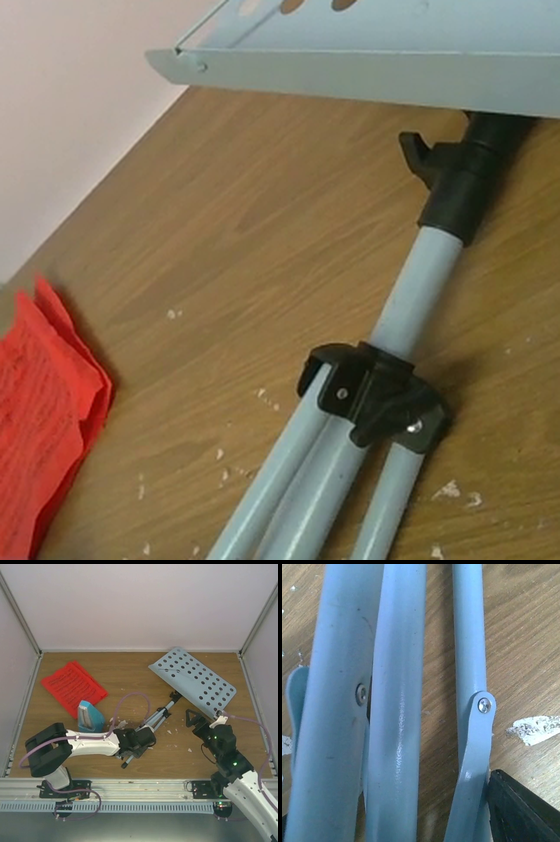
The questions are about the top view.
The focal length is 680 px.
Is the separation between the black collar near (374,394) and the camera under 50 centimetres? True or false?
True
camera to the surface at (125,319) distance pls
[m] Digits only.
0.564
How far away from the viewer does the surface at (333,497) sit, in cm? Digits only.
28.3
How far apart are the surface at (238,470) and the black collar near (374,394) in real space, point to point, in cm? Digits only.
13.9
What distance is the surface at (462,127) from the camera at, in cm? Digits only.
33.4
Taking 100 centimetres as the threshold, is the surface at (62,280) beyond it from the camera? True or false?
False
